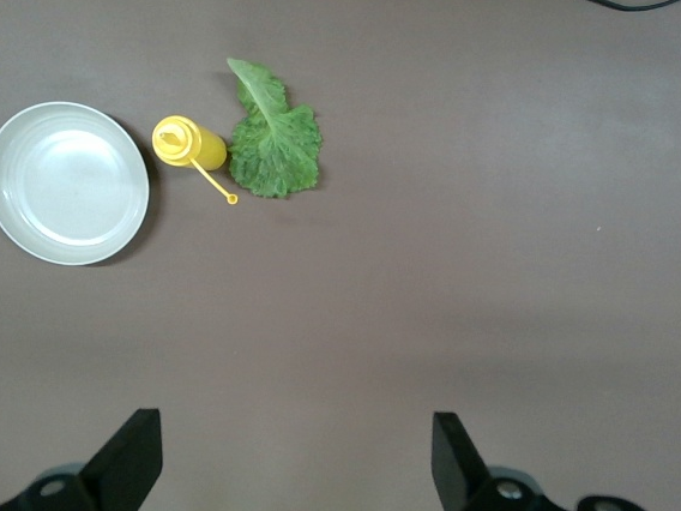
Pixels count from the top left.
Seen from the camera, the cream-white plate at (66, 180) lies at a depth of 57.4cm.
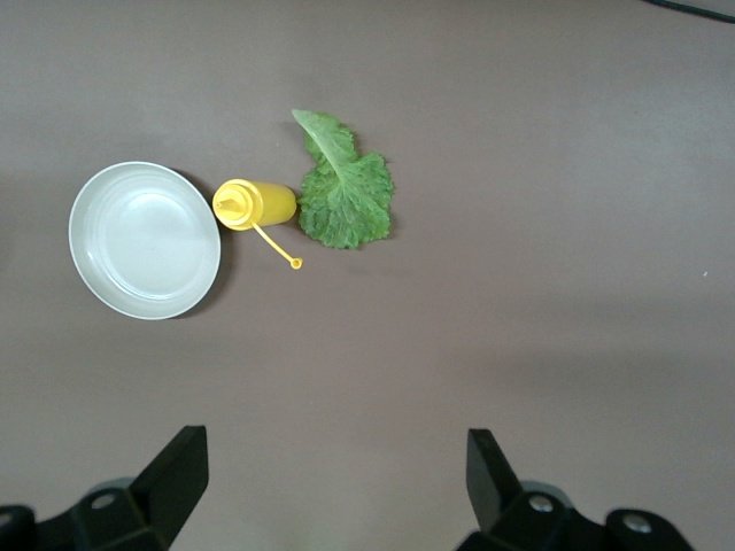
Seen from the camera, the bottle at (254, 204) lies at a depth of 41.3cm.
